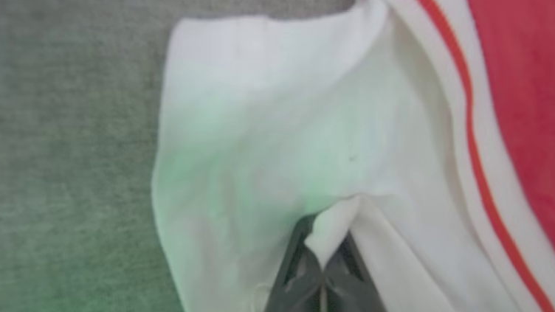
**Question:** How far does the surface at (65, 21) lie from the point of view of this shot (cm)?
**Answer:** About 8.3 cm.

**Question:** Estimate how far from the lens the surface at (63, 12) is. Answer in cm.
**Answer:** About 8.3 cm.

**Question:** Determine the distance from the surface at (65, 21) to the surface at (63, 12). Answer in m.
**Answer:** About 0.002 m.

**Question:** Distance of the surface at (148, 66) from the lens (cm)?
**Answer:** About 8.8 cm.

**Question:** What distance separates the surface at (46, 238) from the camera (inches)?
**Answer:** About 3.3 in.

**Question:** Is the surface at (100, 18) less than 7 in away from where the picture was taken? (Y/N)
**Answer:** Y.

